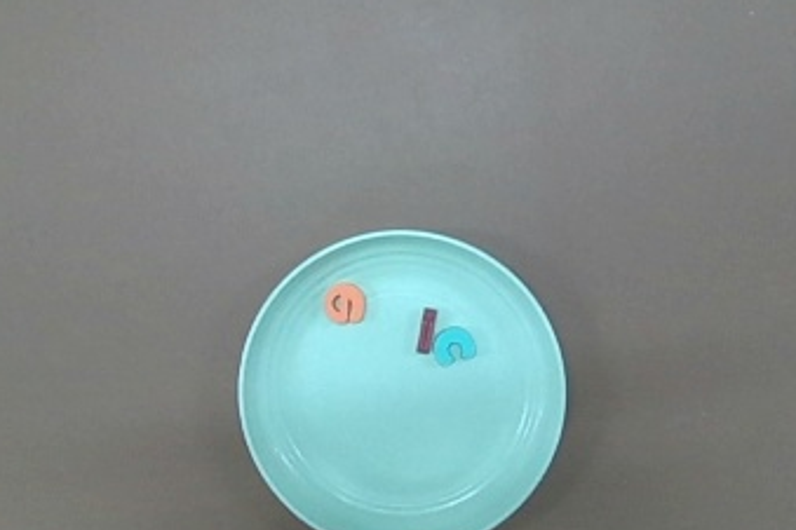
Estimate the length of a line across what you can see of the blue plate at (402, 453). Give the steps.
Physical span ≈ 19.7 cm
Edge pixels: (238, 392), (564, 392)
Span in pixels = 564 - 238 = 326 px
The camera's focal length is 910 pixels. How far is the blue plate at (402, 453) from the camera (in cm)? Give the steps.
Distance = focal length × physical span / span in pixels = 910 × 19.7 / 326 = 55.0 cm
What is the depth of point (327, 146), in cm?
56.8
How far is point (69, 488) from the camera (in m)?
0.58
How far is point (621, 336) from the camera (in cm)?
56.3
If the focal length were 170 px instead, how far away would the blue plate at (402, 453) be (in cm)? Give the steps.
Distance = focal length × physical span / span in pixels = 170 × 19.7 / 326 = 10.3 cm
